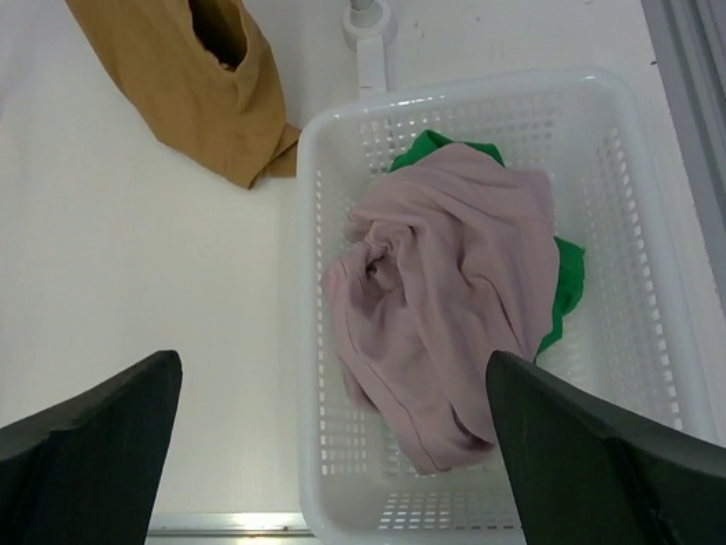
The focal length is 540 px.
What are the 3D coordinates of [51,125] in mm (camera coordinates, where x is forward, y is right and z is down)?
(657, -390, -184)

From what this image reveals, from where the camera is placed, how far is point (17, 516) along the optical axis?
7.0 centimetres

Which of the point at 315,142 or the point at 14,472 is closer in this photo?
the point at 14,472

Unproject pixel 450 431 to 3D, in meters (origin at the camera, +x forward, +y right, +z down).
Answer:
(0.396, 0.064, 0.117)

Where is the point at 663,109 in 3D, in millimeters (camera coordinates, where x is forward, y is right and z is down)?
(521, 283, -153)

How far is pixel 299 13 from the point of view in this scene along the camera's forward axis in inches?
25.02

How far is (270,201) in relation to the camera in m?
0.566

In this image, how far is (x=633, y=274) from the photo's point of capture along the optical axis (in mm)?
403

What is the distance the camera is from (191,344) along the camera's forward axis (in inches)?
20.86

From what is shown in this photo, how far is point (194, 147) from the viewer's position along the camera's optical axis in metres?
0.570

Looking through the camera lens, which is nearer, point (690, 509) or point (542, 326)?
point (690, 509)

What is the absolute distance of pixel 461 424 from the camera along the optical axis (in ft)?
1.305

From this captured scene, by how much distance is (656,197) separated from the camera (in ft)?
1.261

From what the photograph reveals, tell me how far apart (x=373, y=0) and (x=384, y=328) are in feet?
1.202

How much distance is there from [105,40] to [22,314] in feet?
1.014

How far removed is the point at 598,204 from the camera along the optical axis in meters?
0.452

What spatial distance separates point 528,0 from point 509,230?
326 millimetres

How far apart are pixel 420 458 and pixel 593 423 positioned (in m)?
0.350

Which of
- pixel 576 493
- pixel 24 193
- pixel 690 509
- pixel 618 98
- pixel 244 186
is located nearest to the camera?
pixel 690 509

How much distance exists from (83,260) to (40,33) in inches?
14.15

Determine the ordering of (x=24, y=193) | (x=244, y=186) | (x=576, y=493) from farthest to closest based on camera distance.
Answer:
(x=24, y=193)
(x=244, y=186)
(x=576, y=493)

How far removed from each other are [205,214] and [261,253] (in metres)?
0.084

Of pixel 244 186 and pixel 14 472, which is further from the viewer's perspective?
pixel 244 186
